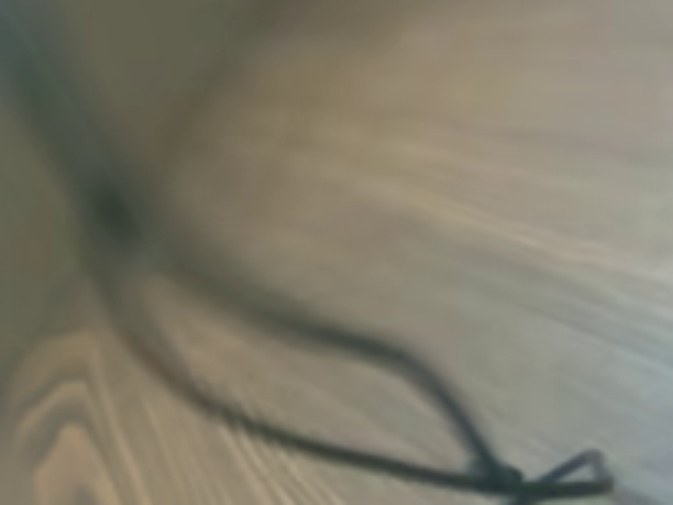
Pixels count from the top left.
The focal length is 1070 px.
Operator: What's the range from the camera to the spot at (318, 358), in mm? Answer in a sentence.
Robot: The depth of the spot at (318, 358) is 511 mm.
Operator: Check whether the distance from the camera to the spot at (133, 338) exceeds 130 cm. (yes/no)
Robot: No.
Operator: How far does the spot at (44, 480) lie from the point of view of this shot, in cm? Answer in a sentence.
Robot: The estimated depth of the spot at (44, 480) from the camera is 70.4 cm.
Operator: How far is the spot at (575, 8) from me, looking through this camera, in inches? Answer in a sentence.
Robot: Seen from the camera, the spot at (575, 8) lies at a depth of 19.9 in.
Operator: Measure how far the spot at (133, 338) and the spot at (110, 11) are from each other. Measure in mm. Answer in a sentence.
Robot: From the spot at (133, 338) to the spot at (110, 11) it is 310 mm.
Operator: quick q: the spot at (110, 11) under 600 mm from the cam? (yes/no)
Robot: No.
